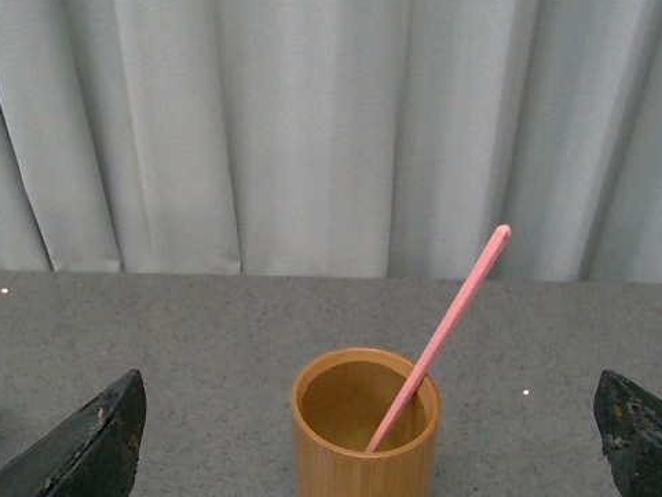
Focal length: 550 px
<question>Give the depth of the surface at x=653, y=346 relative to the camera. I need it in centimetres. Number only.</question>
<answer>53.8</answer>
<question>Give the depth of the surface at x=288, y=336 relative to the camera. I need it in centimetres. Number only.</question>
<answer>54.0</answer>
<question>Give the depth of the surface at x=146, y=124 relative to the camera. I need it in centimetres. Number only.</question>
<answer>53.2</answer>
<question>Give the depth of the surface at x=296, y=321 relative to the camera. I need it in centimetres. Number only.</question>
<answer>56.1</answer>
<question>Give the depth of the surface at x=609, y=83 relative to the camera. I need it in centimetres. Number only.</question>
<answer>53.9</answer>
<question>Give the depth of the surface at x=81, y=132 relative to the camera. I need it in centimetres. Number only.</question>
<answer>55.2</answer>
